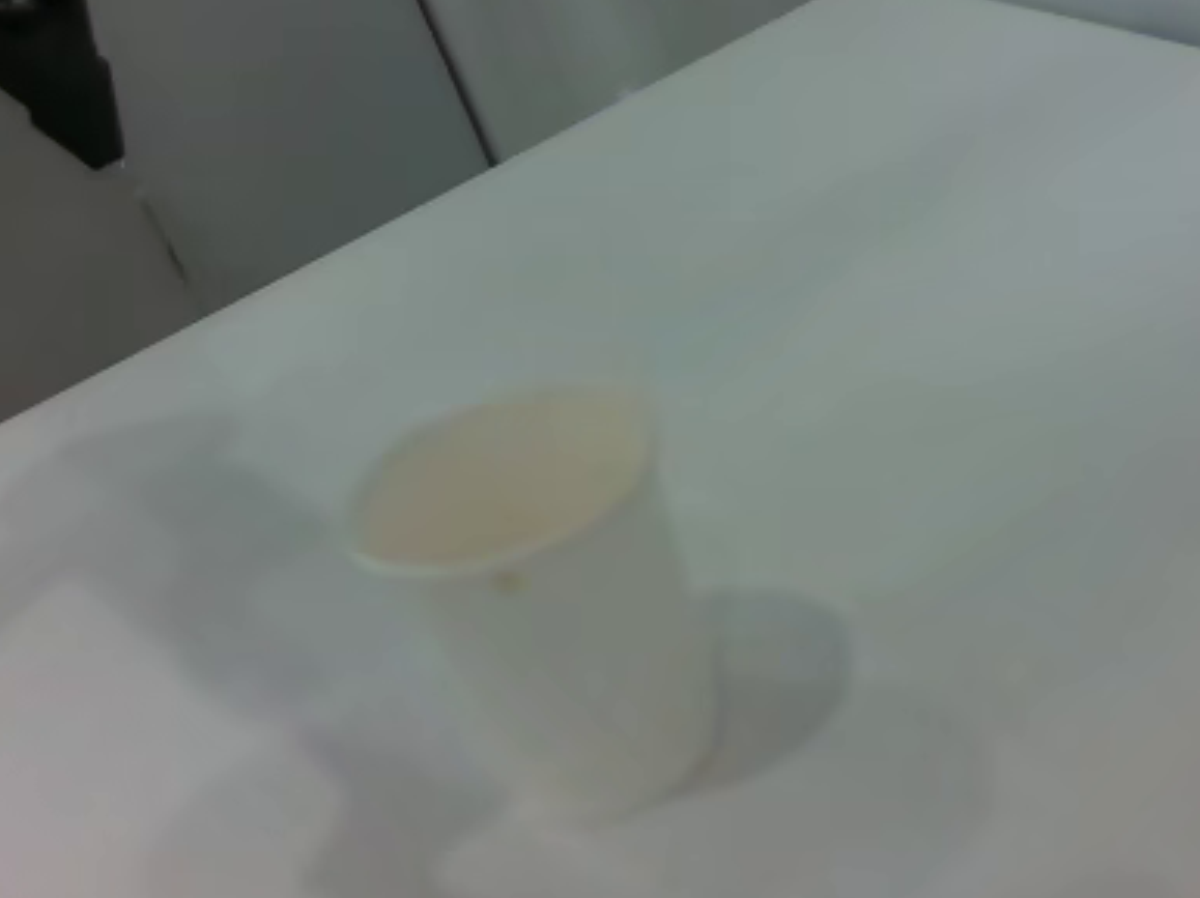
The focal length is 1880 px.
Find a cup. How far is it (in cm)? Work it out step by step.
Position in the image: (539, 473)
Endpoints: (483, 406), (587, 819)
Size in pixels = √((587 − 483)² + (819 − 406)²) = 426 px
Real size ≈ 9.8 cm
Distance = focal length × real size ÷ size in pixels = 1880 × 9.8 ÷ 426 = 43.2 cm
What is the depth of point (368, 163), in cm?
215.3
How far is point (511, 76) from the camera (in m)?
1.88
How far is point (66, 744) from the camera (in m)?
0.52
